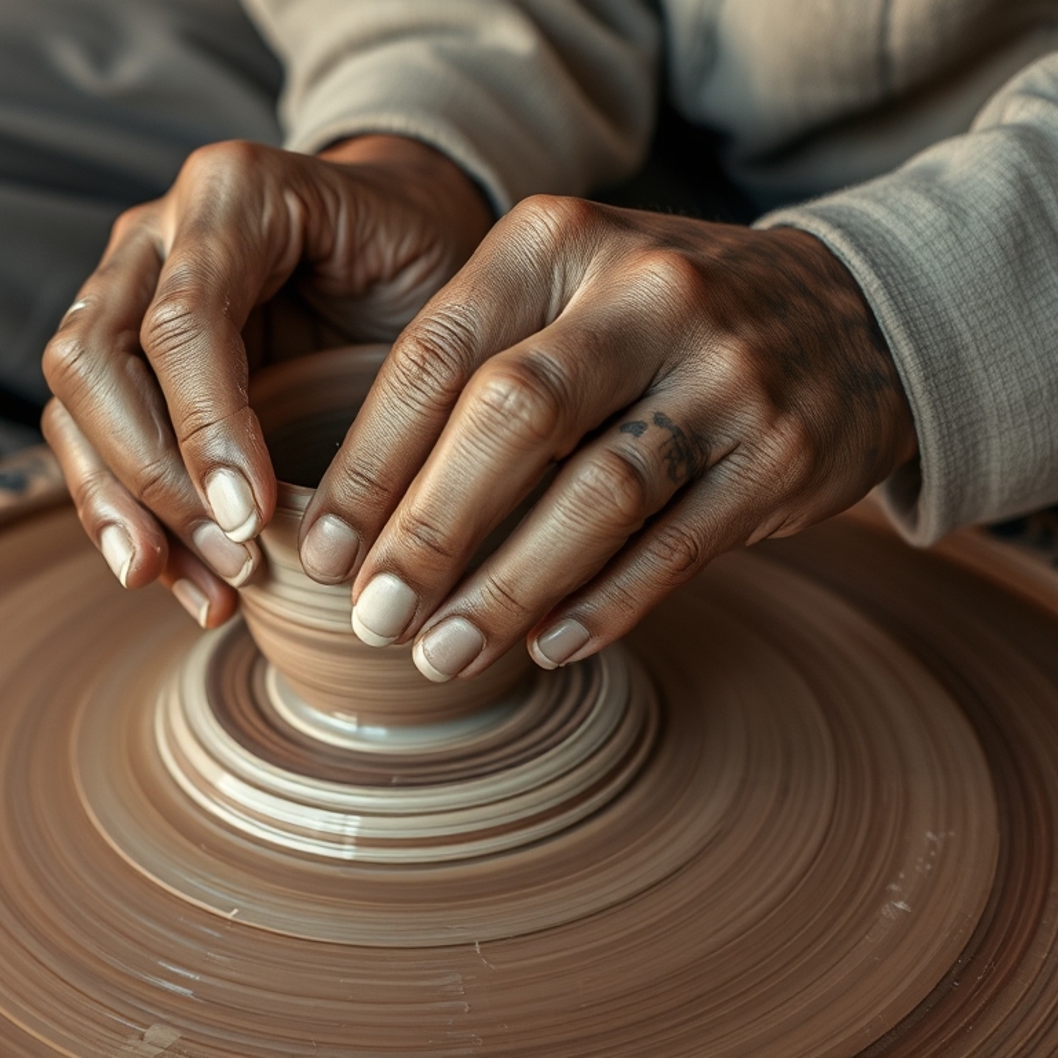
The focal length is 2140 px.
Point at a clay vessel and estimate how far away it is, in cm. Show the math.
Position in the image: (320, 608)
Endpoints: (278, 364), (393, 741)
Apparent span = sqrt((393 - 278)**2 + (741 - 364)**2) = 394 px
Physical span ~ 9.5 cm
Distance = focal length * physical span / apparent span = 2140 * 9.5 / 394 = 51.6 cm
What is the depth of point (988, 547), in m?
0.587
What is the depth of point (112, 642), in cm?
57.5
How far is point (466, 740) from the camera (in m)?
0.517
